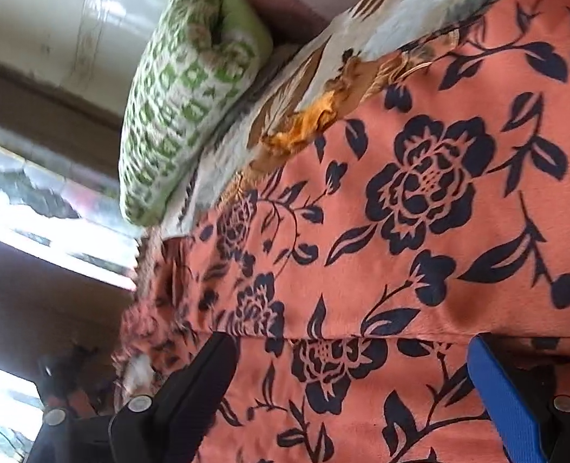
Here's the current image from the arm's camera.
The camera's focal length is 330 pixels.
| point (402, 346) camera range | 13 cm |
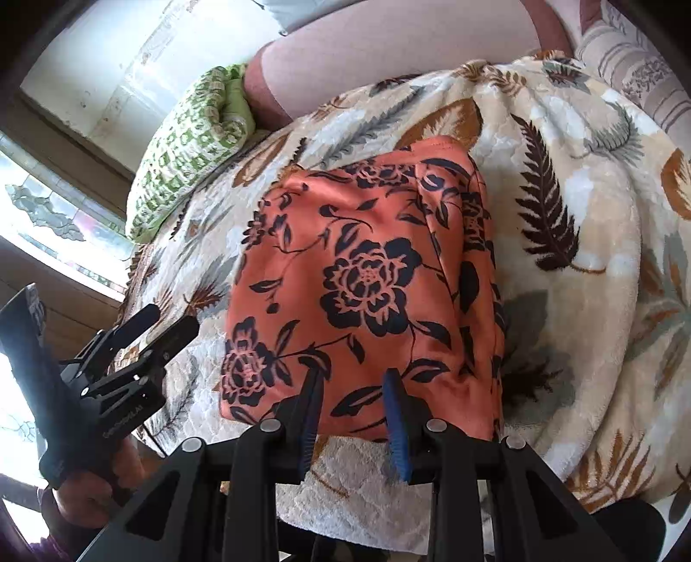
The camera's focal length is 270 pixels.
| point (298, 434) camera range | 8 cm |
